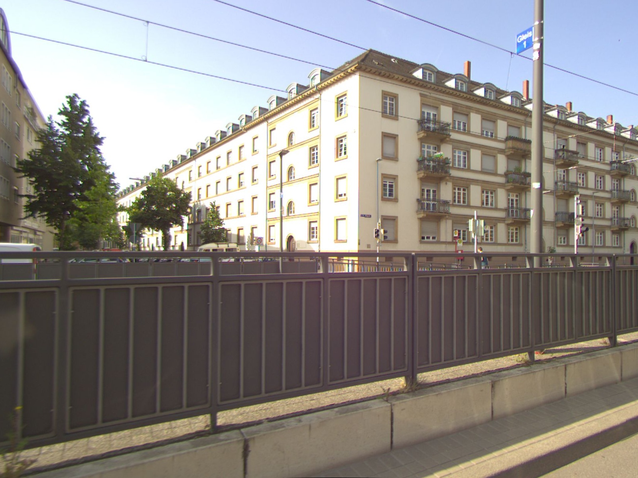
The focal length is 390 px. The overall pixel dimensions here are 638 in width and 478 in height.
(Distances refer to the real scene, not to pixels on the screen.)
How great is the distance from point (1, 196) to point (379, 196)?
29295 mm

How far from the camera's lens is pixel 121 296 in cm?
990

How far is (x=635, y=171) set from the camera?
48.6m

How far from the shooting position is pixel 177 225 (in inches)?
2588

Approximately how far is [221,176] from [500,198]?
3317 cm

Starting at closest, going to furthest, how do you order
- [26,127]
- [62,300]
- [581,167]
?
[62,300] → [581,167] → [26,127]

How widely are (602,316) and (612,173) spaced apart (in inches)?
2119

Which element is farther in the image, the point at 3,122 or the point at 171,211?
the point at 171,211

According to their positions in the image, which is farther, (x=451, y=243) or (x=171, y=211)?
(x=171, y=211)

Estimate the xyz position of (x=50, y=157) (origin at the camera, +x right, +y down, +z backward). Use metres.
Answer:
(-21.00, -6.11, -31.81)

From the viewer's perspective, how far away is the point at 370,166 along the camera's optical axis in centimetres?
3008

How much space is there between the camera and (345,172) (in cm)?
3052

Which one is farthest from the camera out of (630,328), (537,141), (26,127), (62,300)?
(26,127)

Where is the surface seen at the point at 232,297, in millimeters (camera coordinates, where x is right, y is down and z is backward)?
(-2411, 1583, -11142)

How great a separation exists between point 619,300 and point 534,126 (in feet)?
7.13

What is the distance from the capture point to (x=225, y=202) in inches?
1975

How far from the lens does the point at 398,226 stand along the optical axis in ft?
102

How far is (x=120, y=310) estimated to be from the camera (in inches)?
378

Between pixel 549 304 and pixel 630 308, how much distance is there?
1.63 m

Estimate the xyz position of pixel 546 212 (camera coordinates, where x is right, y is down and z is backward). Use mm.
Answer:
(23908, -2627, -40097)

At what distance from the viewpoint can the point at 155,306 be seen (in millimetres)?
10077

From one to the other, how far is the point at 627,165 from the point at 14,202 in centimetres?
6713

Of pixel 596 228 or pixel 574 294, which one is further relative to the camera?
pixel 596 228
